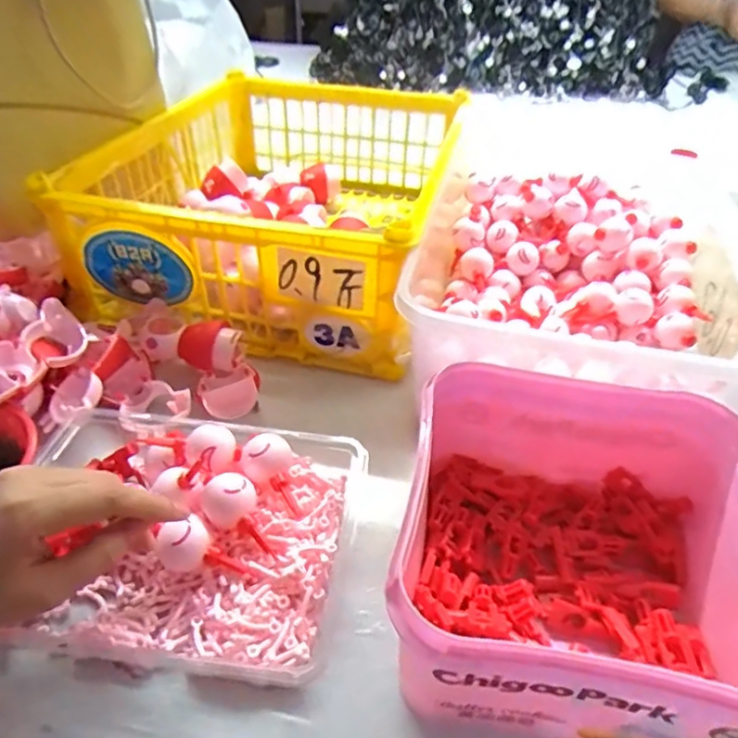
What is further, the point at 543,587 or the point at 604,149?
the point at 604,149

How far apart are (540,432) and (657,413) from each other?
0.249 ft

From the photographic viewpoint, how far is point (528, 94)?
53.29 inches

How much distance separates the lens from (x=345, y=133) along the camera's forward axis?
34.23 inches

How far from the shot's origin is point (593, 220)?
2.115 ft

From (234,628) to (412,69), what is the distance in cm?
136.4

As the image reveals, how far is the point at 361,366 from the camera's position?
55.2 cm

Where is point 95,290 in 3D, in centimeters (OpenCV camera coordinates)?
(-28.5, -8.2, 60.6)

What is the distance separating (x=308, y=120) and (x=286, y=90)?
0.059 metres

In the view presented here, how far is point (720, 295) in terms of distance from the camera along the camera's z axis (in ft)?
1.686

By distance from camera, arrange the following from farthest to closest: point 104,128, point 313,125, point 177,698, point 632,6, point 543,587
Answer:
point 632,6
point 313,125
point 104,128
point 543,587
point 177,698

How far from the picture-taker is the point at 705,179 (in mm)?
1198

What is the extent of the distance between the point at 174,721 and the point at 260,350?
0.339 m

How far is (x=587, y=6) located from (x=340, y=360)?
46.03 inches

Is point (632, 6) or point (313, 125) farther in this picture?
point (632, 6)

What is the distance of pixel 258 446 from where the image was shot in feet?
1.303

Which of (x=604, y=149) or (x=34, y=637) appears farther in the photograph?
(x=604, y=149)

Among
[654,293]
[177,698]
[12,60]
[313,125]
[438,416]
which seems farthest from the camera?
[313,125]

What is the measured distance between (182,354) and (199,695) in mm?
305

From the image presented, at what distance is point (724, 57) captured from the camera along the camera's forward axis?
160.1cm

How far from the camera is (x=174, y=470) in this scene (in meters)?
0.394

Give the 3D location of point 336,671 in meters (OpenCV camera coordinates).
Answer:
(-0.019, 0.176, 0.338)

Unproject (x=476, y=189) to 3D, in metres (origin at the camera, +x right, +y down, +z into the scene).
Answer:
(0.127, -0.212, 0.686)
